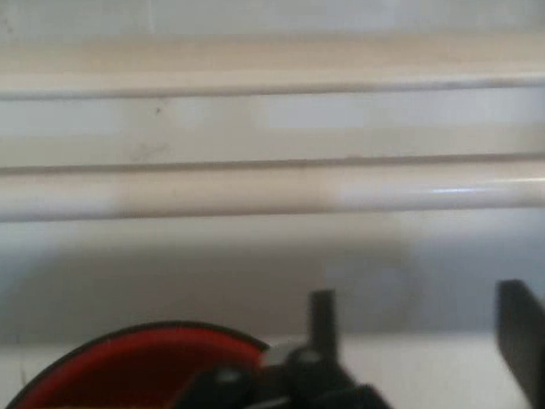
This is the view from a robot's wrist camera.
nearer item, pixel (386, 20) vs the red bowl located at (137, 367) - the red bowl located at (137, 367)
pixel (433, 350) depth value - 33.9 centimetres
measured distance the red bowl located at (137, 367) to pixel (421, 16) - 26.1 centimetres
